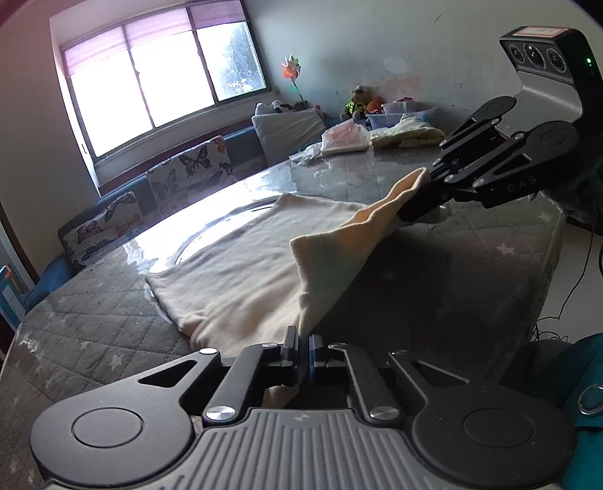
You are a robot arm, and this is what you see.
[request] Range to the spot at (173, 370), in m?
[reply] About 0.080 metres.
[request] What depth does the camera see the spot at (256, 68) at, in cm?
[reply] About 256.3 centimetres.
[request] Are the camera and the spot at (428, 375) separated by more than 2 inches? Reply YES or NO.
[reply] YES.
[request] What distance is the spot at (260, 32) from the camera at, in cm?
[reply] About 225.5 centimetres.
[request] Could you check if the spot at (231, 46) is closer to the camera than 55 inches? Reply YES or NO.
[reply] NO.
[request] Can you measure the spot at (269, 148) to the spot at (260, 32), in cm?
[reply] About 169.9 centimetres.
